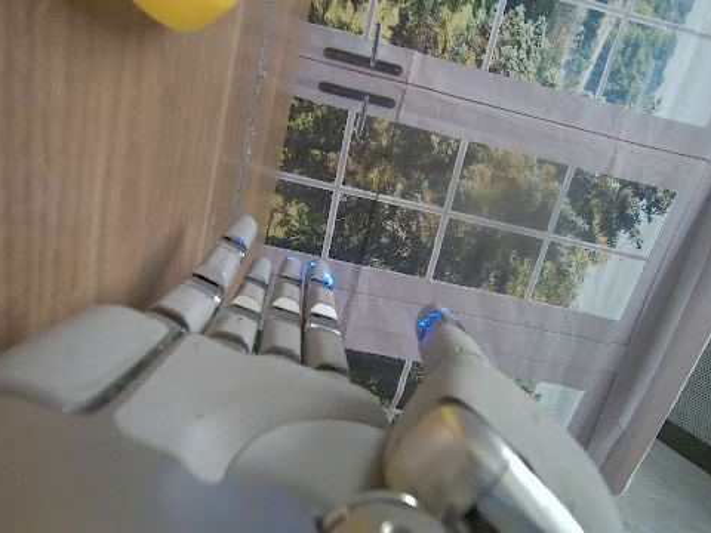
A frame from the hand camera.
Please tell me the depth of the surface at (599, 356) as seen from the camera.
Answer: approx. 0.714 meters
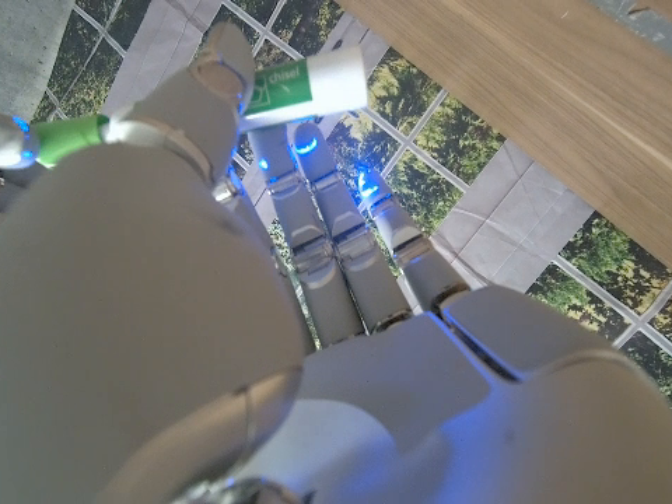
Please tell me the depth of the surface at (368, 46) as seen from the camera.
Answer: approx. 0.530 meters
